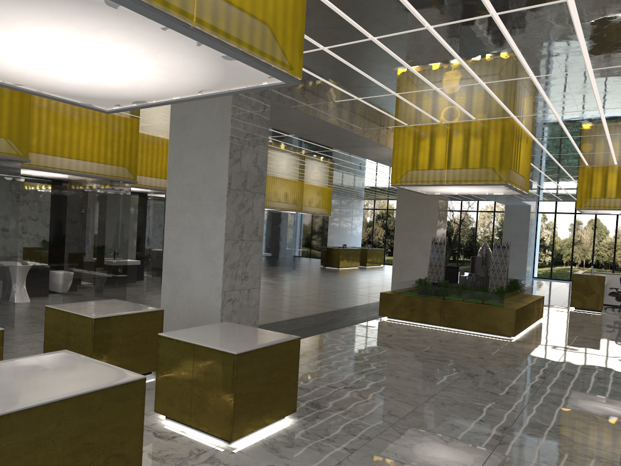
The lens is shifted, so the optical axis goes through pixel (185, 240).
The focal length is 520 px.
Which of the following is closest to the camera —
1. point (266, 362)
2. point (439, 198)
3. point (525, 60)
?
point (266, 362)

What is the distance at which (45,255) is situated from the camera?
16.9 meters

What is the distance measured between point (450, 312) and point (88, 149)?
11448mm

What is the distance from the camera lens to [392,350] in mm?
11866

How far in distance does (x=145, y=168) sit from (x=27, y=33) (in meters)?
14.7

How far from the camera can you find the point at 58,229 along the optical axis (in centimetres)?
1803

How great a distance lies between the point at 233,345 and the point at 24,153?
7599 millimetres

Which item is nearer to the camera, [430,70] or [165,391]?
[165,391]

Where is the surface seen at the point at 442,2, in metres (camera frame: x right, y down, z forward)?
(3.60, -3.32, 7.21)

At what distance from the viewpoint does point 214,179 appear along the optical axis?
1018cm

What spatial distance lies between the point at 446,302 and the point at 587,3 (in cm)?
962

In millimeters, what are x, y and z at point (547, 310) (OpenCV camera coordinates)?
(14456, 2770, 20650)

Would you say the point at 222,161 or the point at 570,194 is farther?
the point at 570,194

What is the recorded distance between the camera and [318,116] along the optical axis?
1255 cm

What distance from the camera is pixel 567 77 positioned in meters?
10.1

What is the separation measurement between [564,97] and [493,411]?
7774 millimetres

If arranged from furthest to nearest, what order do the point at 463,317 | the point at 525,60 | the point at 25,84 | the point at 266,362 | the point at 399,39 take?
the point at 463,317, the point at 525,60, the point at 399,39, the point at 266,362, the point at 25,84

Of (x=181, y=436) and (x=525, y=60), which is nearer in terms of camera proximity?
(x=181, y=436)

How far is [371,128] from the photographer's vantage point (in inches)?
589

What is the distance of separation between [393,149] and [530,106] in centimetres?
383

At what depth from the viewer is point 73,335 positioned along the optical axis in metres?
8.10

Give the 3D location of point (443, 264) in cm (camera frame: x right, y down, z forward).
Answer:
(853, 79, 1710)

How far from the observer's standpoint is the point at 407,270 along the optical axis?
2105 centimetres
